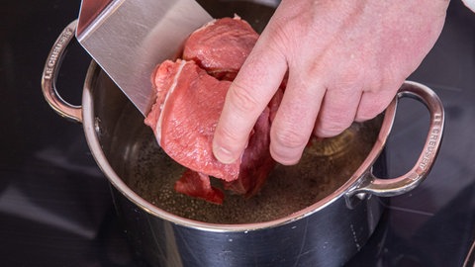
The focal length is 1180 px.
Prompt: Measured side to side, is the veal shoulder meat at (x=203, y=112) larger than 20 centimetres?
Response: no

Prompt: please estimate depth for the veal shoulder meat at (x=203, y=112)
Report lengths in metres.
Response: It's 0.731 metres away.

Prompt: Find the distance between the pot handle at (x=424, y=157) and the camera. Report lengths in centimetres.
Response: 71.3 centimetres or so.

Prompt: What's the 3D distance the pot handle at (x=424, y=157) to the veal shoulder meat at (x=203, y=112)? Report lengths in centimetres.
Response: Somewhere around 13.8 centimetres.

